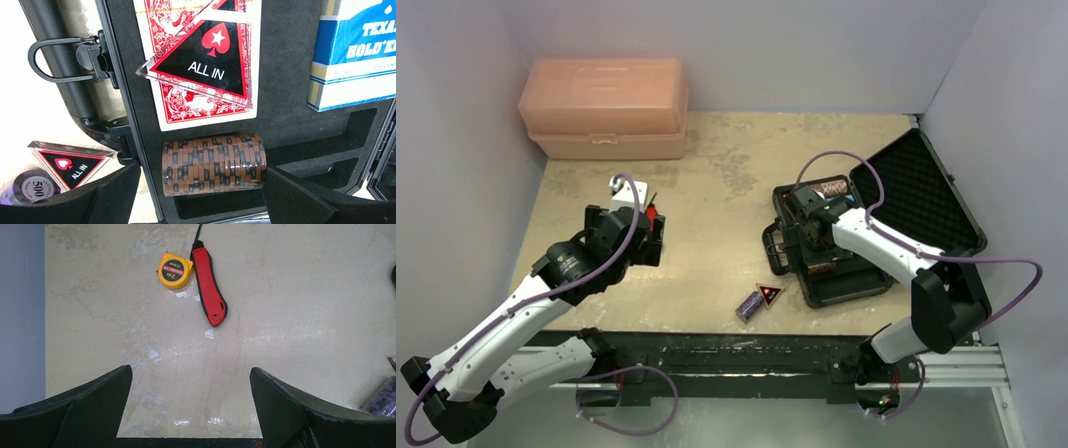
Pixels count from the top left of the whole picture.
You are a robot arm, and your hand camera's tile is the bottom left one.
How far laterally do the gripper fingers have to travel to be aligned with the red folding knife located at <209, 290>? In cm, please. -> 2.1 cm to the right
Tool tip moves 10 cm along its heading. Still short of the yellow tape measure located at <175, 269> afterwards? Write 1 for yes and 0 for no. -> 1
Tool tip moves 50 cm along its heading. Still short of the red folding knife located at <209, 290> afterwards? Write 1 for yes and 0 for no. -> 0
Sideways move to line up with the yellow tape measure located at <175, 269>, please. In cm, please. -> 3.7 cm to the left
